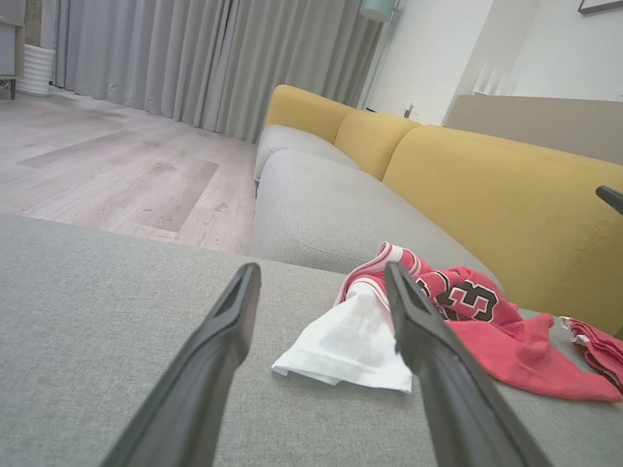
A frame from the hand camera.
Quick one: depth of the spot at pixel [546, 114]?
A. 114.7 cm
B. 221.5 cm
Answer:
A. 114.7 cm
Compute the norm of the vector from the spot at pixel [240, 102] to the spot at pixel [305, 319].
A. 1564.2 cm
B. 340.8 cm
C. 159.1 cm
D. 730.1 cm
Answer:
B. 340.8 cm
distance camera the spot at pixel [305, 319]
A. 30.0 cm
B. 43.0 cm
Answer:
A. 30.0 cm
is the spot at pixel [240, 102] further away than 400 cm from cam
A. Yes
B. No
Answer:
B. No
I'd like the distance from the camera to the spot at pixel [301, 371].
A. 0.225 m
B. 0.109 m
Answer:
A. 0.225 m
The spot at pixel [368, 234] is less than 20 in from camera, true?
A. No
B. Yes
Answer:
A. No
